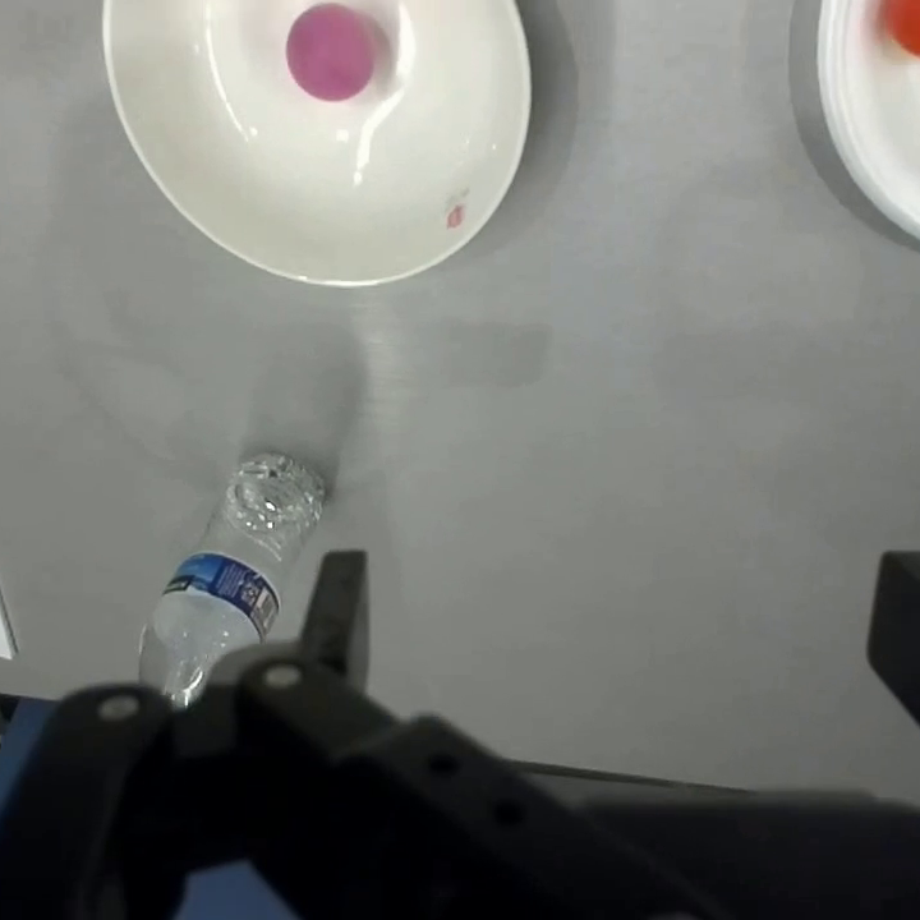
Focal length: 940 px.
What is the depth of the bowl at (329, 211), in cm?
41.5
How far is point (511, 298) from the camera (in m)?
0.504
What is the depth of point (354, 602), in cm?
13.8
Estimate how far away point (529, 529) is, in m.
0.612
